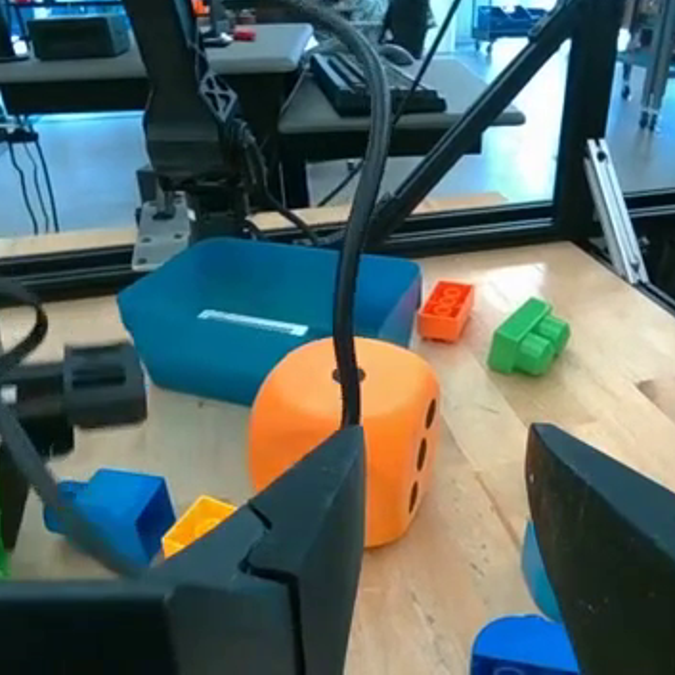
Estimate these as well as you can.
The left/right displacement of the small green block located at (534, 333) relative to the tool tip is 9.7 centimetres to the right.
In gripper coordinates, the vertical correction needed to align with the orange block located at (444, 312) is 9.1 centimetres down.
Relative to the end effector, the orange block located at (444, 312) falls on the right.
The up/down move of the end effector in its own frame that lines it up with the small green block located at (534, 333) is 9.4 centimetres down.
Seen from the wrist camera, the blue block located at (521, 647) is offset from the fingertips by 4.1 centimetres to the right.
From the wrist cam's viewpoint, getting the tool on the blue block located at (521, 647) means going down.
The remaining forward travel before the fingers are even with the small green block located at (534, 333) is 32.4 centimetres.
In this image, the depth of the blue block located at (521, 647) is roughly 23.1 centimetres.
